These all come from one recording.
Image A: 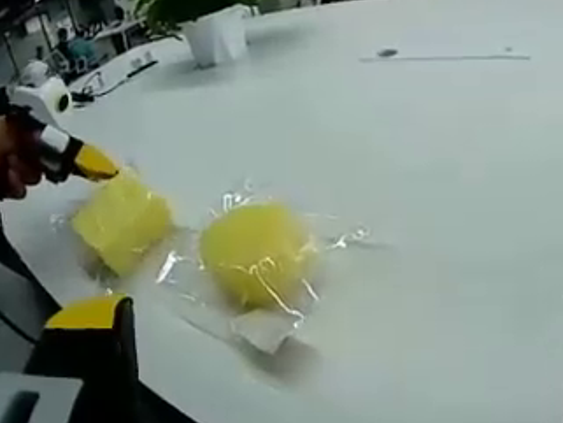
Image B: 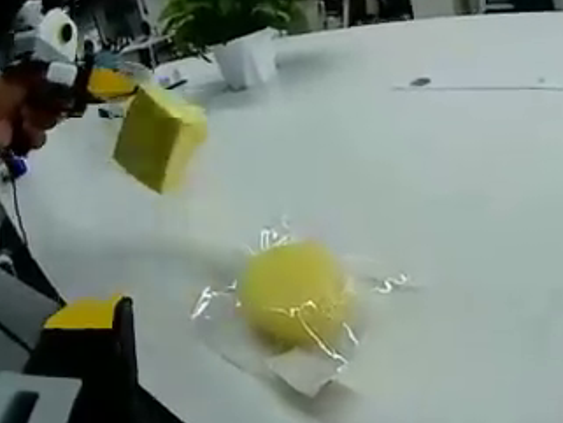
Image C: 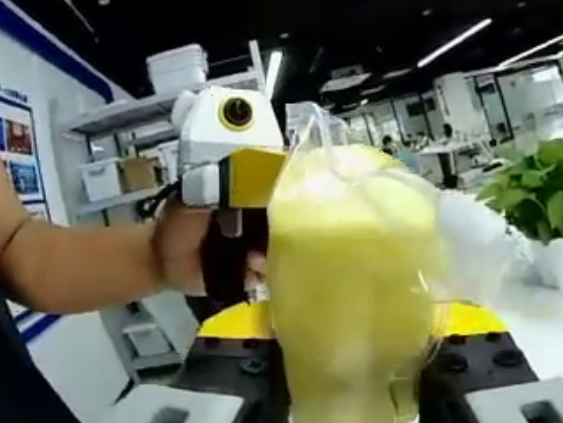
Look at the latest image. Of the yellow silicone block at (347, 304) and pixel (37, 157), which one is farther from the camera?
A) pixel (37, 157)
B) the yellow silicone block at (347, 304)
A
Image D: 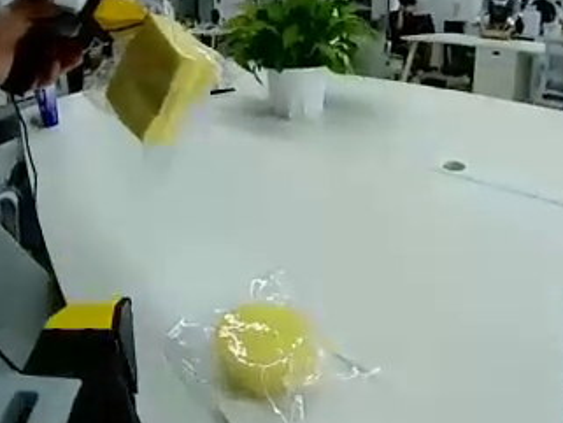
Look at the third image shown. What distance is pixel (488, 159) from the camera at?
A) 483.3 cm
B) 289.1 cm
A
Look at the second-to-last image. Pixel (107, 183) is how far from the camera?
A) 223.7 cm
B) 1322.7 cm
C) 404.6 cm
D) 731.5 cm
A
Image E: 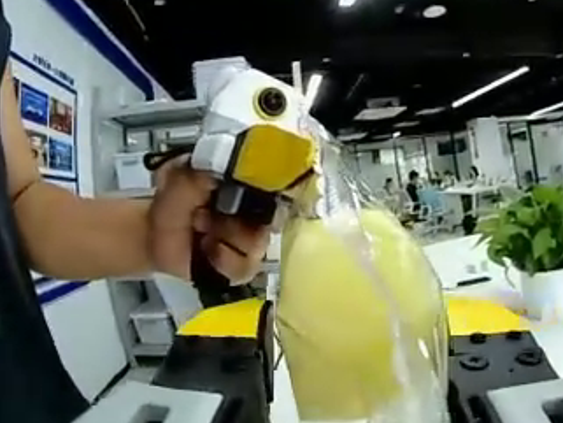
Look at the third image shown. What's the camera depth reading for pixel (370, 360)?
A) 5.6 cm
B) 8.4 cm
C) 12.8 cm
B
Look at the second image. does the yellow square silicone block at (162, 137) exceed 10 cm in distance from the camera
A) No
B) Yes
B
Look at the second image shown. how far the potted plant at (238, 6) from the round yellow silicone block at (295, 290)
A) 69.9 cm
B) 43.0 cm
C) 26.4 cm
A
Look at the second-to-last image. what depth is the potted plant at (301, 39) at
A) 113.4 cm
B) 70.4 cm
B
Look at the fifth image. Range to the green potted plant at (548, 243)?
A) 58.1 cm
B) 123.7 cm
A
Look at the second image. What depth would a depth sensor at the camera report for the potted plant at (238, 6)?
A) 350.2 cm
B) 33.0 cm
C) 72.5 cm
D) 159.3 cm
C
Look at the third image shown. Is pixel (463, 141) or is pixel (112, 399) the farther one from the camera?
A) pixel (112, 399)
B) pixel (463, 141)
B
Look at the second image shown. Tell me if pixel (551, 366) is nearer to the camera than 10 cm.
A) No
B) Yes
A
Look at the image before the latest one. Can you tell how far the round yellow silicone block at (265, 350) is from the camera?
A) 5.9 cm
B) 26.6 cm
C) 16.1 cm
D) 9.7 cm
B
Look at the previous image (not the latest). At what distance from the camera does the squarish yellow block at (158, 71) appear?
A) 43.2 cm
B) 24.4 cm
B
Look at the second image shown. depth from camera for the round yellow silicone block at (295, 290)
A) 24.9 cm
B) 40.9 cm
A
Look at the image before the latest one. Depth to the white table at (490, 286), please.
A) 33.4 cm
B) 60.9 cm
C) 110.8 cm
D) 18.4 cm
A
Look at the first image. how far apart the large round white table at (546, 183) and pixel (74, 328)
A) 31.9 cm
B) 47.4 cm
A
